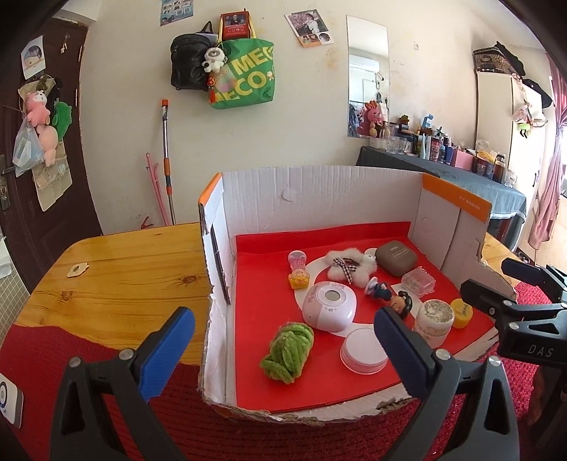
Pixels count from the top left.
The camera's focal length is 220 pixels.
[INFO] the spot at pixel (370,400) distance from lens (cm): 10
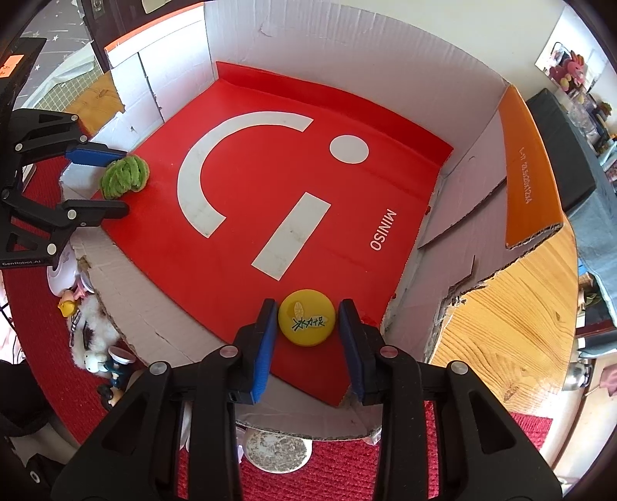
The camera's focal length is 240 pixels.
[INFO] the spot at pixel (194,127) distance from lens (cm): 19
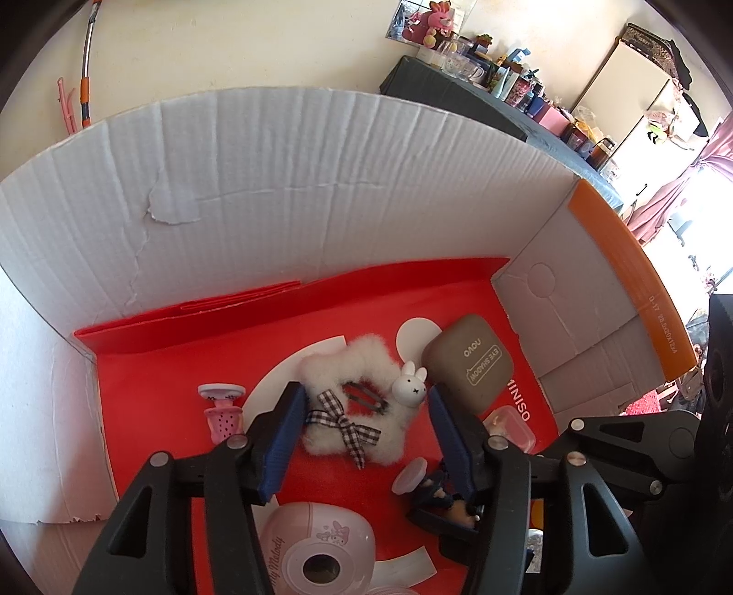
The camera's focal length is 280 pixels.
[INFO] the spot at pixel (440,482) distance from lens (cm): 11
